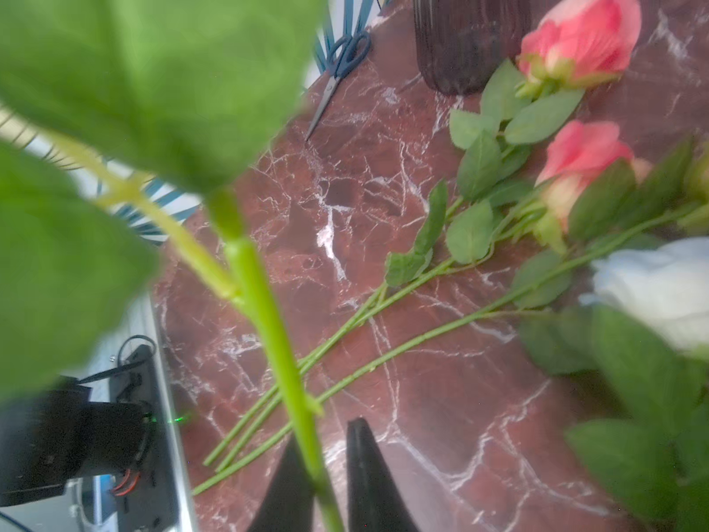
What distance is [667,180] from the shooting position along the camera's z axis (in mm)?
199

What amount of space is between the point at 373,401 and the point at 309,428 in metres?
0.18

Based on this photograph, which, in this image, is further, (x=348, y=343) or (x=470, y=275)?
(x=348, y=343)

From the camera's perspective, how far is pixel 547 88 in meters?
0.27

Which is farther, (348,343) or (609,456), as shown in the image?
(348,343)

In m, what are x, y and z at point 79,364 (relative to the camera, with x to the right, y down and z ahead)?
(-0.063, 0.021, 0.063)

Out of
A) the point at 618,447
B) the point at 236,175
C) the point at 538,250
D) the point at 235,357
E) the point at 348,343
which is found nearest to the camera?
the point at 236,175

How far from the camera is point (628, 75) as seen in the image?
263 mm

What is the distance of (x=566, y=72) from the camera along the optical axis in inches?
9.86

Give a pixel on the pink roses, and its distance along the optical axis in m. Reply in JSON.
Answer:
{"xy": [578, 42], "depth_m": 0.240}

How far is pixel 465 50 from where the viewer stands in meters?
0.29

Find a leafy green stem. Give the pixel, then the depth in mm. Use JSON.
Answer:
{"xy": [275, 331], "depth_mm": 62}

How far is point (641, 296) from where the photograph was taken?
0.17 meters

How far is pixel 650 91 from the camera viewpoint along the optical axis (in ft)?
0.83

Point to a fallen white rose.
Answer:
(684, 290)

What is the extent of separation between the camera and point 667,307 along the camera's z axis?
6.32 inches

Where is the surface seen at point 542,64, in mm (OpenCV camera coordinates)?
(152, -154, 257)

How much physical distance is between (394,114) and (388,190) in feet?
0.32

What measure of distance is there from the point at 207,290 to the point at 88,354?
33.7 cm

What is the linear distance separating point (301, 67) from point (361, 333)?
239mm
